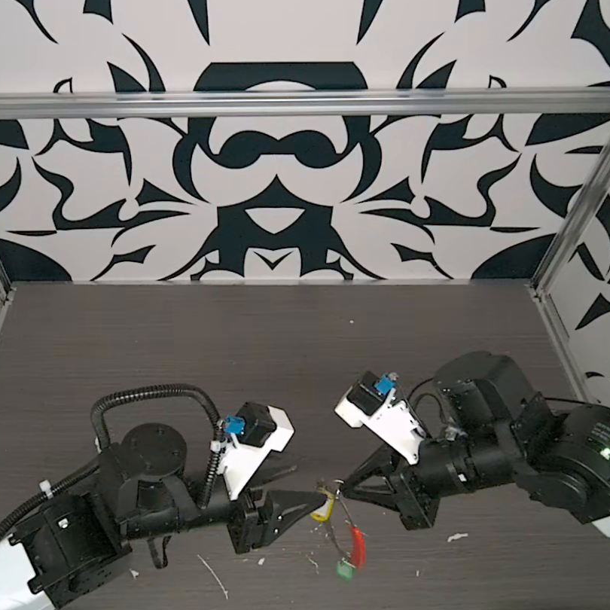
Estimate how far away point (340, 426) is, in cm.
56.8
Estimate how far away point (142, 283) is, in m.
1.245
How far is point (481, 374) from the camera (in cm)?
47.0
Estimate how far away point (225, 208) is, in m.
1.128
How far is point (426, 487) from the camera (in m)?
0.543
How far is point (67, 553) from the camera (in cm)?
48.3
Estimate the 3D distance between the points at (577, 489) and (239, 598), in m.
0.546
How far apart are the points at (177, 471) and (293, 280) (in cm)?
85.1
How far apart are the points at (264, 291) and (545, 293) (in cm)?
62.7
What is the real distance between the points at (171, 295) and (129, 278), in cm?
10.1
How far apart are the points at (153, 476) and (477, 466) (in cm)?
28.7
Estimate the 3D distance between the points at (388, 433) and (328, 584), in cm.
39.5
